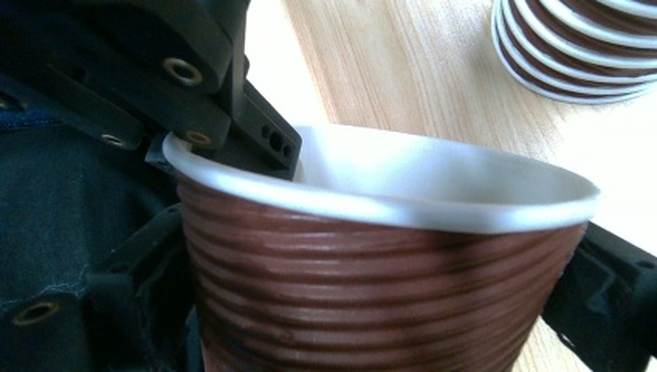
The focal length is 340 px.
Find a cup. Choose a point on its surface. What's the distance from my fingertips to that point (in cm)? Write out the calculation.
Where the fingertips would meet: pixel (354, 205), depth ~ 11.2 cm
Cup: pixel (380, 265), depth ~ 5.1 cm
Forward = object depth - fingertip depth = 5.1 - 11.2 = -6.1 cm
Right of the fingertips ~ -0.1 cm
Down from the fingertips ~ 0.6 cm
Total distance = sqrt(forward**2 + right**2 + down**2) = sqrt((-6.1)**2 + (-0.1)**2 + 0.6**2) = 6.1 cm
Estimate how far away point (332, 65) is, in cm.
19.5
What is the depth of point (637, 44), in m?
0.102
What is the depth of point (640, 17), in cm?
9.3
